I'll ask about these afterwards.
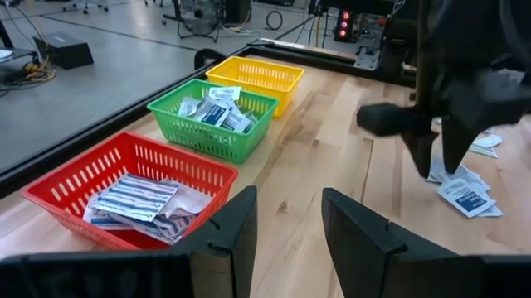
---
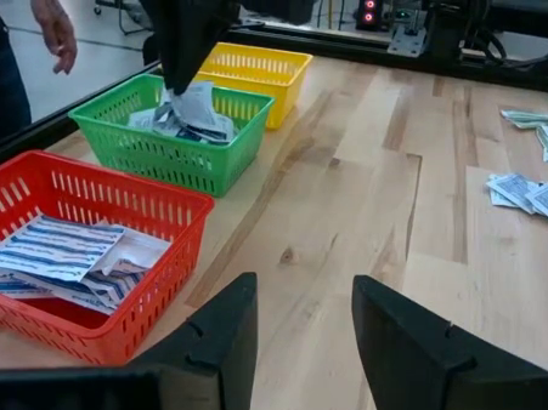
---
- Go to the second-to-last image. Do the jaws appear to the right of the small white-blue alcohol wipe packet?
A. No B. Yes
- A
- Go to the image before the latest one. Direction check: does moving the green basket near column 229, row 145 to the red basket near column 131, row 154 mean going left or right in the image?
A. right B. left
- B
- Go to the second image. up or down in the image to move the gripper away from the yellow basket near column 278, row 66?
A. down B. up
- A
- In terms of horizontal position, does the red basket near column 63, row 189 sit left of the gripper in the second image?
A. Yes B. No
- A
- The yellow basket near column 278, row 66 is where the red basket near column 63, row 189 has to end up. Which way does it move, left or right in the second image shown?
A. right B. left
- A
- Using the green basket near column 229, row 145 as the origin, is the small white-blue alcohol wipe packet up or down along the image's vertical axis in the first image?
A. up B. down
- B
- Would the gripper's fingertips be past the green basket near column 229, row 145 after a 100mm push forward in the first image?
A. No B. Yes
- A
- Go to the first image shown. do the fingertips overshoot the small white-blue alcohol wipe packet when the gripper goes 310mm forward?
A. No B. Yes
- B
